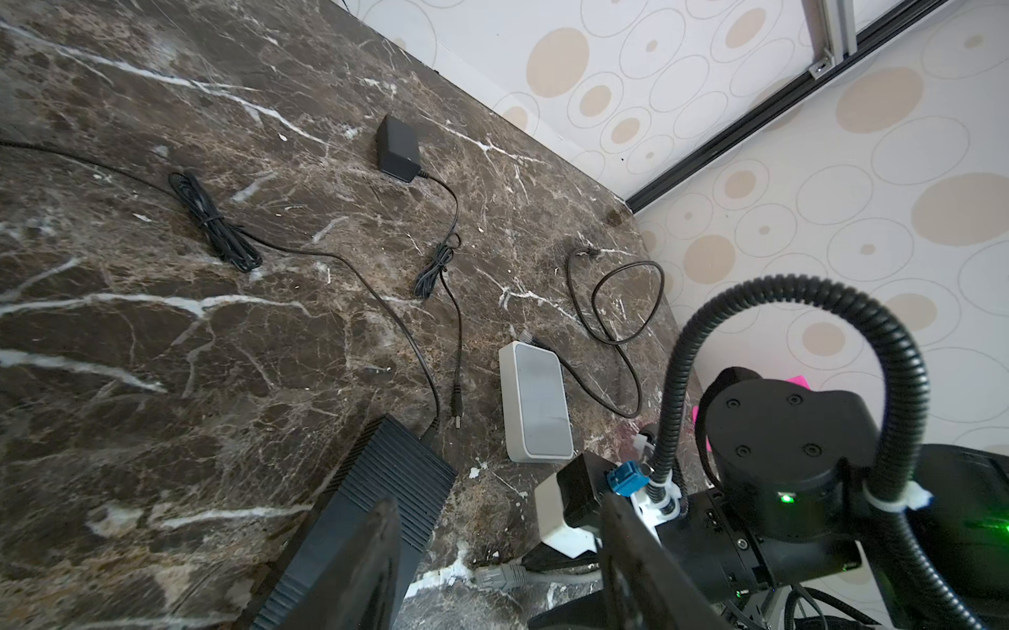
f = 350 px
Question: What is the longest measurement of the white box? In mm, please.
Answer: around 105 mm

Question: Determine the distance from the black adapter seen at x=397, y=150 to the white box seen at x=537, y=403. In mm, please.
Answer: around 262 mm

